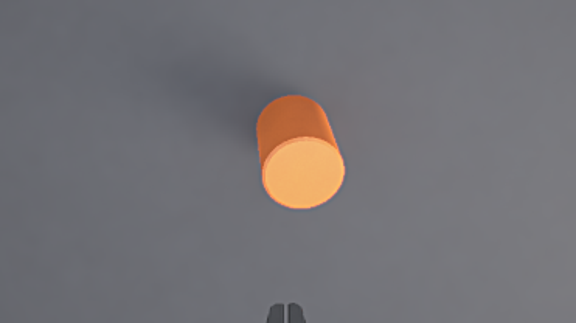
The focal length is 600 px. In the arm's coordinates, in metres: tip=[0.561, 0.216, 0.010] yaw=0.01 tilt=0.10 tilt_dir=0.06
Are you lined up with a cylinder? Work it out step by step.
Cylinder: at (298, 152)
Spot straight below the gripper: (268, 180)
Offset right in the picture: about 0.012 m
Offset up in the picture: about 0.012 m
Picture right, in the arm's axes = (cos(yaw), sin(yaw)) = (cos(0.01), sin(0.01)) = (1.000, 0.010)
Picture up, in the arm's axes = (-sin(yaw), cos(yaw)) = (-0.010, 1.000)
Move = offset right * picture right + offset up * picture up = 0.012 * (1.000, 0.010) + 0.012 * (-0.010, 1.000) = (0.012, 0.012) m
Goal = tip + move = (0.561, 0.216) + (0.012, 0.012) = (0.573, 0.228) m
Length of the move = sqrt(0.012^2 + 0.012^2) = 0.017 m
Lined up (within 0.02 m)? 0.017 < 0.02, so yes
